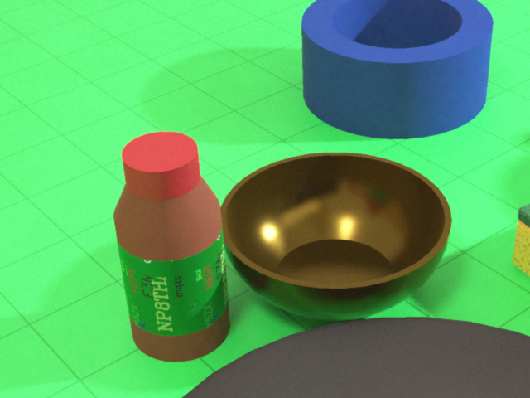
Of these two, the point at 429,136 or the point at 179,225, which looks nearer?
the point at 179,225

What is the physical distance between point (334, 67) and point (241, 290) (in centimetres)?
15.7

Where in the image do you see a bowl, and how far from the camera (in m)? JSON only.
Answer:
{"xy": [335, 233], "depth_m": 0.488}

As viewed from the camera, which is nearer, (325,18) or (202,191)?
(202,191)

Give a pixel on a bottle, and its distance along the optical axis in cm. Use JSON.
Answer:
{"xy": [171, 249], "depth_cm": 39.4}

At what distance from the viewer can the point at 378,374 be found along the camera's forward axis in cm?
39.7

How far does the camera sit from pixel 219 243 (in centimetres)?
41.1

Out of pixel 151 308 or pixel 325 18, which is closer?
pixel 151 308

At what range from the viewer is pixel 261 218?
478 millimetres

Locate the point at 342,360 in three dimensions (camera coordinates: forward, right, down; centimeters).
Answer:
(39.9, 3.1, 6.4)

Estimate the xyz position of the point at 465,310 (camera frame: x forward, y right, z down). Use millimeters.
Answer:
(447, 89, 50)

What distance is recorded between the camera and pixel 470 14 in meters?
0.587

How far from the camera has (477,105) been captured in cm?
58.1

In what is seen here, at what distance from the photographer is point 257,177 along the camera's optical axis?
1.555ft

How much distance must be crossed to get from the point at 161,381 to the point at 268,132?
8.01 inches

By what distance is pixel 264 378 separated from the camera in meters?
0.391

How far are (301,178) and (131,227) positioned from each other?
0.118m

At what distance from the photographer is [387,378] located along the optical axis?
1.301ft

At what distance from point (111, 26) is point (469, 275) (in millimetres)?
352
